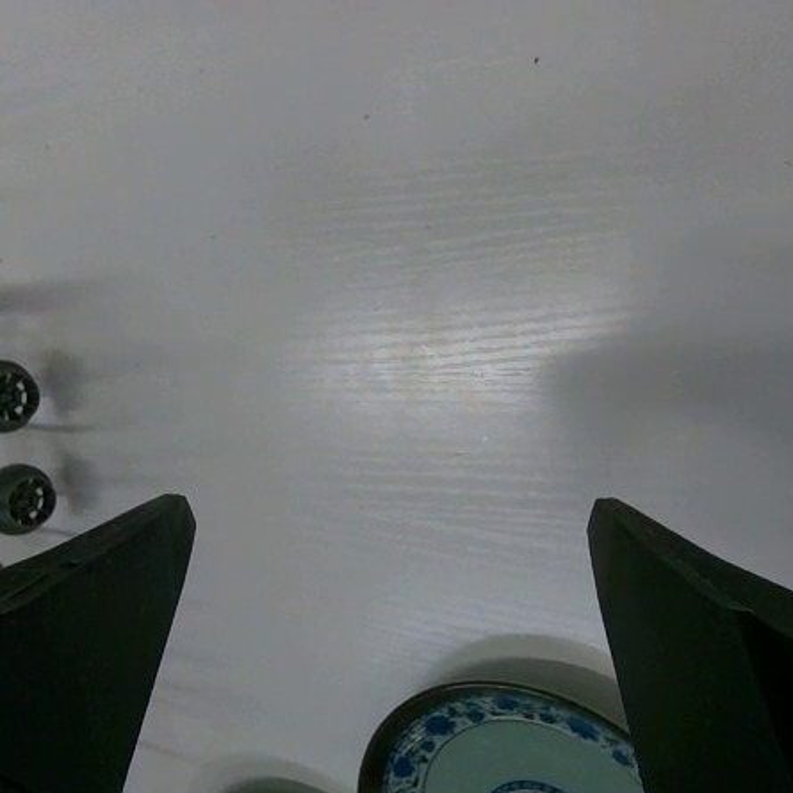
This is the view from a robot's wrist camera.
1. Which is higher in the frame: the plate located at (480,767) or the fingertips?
the fingertips
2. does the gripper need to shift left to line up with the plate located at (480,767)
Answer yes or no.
no
